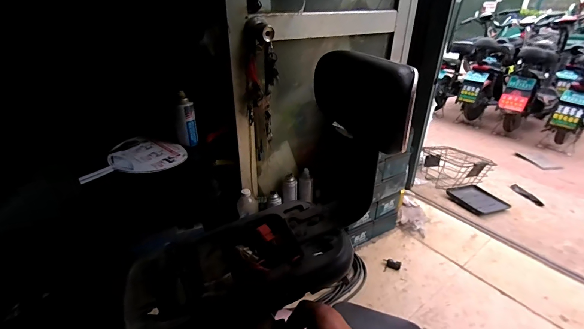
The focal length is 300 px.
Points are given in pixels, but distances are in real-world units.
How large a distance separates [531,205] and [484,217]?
1.350 feet

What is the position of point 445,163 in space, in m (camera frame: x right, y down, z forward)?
(0.931, -0.008, 1.814)

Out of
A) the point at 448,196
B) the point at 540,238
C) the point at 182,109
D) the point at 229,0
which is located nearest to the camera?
the point at 229,0

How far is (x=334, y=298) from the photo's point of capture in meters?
1.025

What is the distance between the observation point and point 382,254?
122.1 centimetres

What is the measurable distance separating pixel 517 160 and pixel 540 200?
0.652 m

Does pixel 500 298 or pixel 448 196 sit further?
pixel 448 196

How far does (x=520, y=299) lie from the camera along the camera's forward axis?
105.1 cm

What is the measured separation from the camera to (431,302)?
1.031 meters

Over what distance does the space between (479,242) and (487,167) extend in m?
0.590

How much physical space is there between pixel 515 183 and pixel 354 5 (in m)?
1.556

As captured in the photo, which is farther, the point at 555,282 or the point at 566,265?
the point at 566,265

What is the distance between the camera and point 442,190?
1.694 metres

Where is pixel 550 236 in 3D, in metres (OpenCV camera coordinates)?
(1.171, 0.325, 1.356)

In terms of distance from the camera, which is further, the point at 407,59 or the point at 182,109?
the point at 407,59

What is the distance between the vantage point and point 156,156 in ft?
3.002

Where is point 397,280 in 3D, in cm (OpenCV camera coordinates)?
(38.9, 42.9, 110.9)

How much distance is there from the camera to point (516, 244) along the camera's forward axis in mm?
1261

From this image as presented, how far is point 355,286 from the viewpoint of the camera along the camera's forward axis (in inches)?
42.37

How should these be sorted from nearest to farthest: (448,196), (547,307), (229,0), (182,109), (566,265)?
(229,0)
(182,109)
(547,307)
(566,265)
(448,196)

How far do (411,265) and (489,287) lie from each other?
0.255 m

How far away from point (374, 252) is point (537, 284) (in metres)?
0.581

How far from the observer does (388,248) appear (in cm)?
125.4
